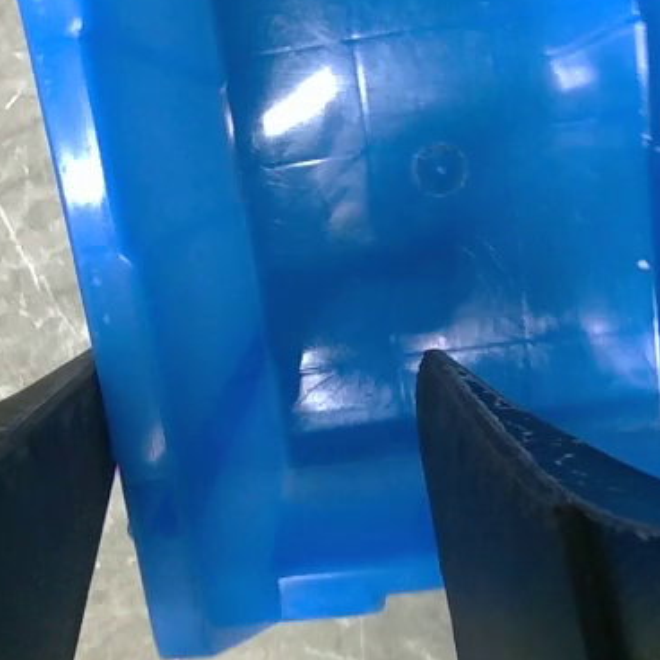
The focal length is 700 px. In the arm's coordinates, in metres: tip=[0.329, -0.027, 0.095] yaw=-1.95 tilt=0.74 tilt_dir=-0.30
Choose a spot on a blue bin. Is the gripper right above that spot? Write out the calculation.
Blue bin: at (521, 108)
Where the gripper would land: (300, 300)
Gap right in the picture ≈ 0.064 m
Gap up in the picture ≈ 0.060 m
Picture right, in the arm's axes = (cos(yaw), sin(yaw)) = (cos(-1.95), sin(-1.95)) = (-0.370, -0.929)
Picture up, in the arm's axes = (-sin(yaw), cos(yaw)) = (0.929, -0.370)
Move = gap right * picture right + gap up * picture up = 0.064 * (-0.370, -0.929) + 0.060 * (0.929, -0.370) = (0.032, -0.082) m
New position = tip + move = (0.329, -0.027) + (0.032, -0.082) = (0.361, -0.109) m
Distance to move = sqrt(0.032^2 + (-0.082)^2) = 0.088 m
Lined up (within 0.02 m)? 0.088 >= 0.02, so no
